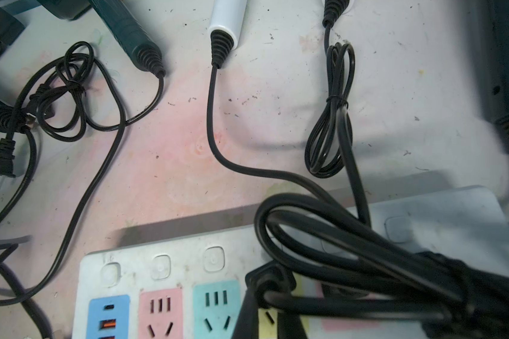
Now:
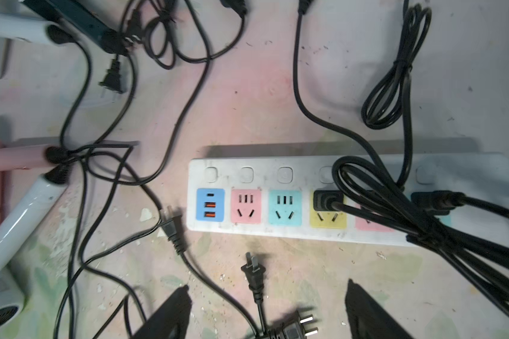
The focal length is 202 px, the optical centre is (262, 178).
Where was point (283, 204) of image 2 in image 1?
[215, 305]
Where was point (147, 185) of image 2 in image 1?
[33, 299]
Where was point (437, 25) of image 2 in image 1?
[365, 63]
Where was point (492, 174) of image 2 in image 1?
[480, 215]
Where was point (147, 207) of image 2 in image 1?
[29, 335]
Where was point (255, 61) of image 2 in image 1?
[179, 119]
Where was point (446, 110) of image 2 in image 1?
[399, 144]
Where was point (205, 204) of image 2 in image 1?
[101, 325]
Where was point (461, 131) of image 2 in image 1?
[422, 166]
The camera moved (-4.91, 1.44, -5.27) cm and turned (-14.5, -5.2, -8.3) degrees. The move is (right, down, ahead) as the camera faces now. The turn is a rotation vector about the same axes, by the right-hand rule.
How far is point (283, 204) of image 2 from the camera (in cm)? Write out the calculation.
In image 1: (215, 305)
Lens distortion: small, but non-square pixels can throw off triangulation
Estimated depth ≈ 20.6 cm
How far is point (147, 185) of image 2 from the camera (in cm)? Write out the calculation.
In image 1: (33, 299)
Lens distortion: small, but non-square pixels can throw off triangulation
Estimated depth ≈ 28.2 cm
